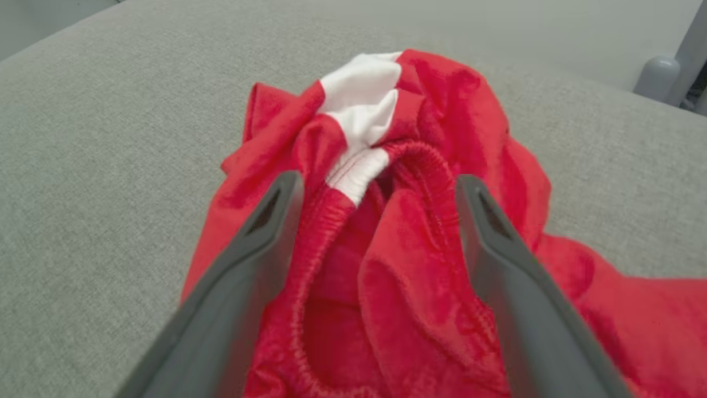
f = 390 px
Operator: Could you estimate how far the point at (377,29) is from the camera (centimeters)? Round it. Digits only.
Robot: 34
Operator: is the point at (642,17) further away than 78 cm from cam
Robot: nope
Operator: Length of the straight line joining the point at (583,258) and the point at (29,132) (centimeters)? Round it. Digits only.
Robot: 34
